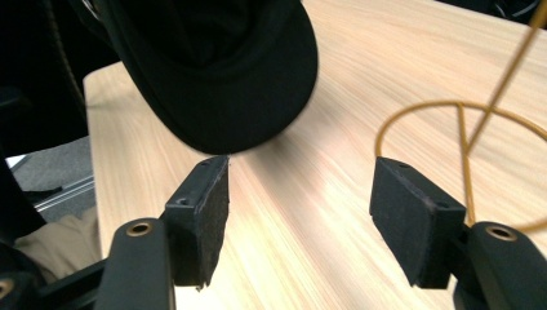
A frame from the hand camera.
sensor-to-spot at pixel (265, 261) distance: 0.22 m.
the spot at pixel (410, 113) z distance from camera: 0.31 m.
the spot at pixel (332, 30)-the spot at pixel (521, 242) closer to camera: The spot at pixel (521, 242).
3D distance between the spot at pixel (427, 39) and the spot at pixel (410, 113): 0.18 m.
